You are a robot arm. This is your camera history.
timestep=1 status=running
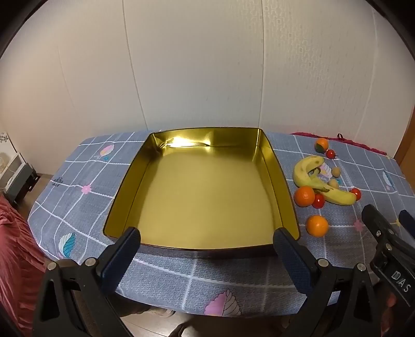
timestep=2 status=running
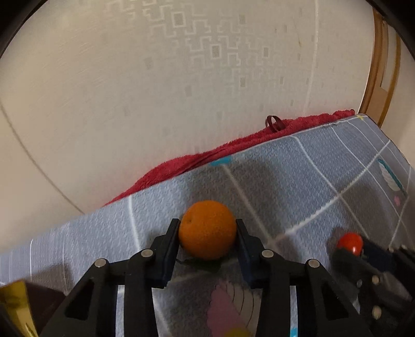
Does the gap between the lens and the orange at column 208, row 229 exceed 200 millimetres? no
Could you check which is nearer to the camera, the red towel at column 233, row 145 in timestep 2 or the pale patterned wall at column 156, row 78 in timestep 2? the pale patterned wall
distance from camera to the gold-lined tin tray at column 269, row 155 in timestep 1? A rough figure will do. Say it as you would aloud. three hundred eight millimetres
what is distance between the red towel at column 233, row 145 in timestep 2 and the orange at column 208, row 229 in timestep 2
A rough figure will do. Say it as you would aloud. one hundred twenty-nine millimetres
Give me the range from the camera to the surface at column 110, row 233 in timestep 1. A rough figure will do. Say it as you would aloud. two hundred two millimetres
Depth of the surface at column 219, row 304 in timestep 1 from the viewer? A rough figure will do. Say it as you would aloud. one hundred sixty-three millimetres
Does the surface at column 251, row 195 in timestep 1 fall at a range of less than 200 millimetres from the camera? no
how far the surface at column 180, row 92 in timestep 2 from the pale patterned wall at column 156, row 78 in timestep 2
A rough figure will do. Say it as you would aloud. twenty-eight millimetres
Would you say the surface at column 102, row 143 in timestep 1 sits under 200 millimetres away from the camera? no
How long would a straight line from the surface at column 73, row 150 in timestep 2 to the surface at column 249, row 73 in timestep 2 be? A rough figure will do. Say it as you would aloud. one hundred ninety-seven millimetres
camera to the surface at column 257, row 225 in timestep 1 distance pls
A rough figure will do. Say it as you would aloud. two hundred forty-three millimetres
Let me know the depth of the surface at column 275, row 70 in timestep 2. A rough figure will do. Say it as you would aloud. one hundred thirty-nine millimetres
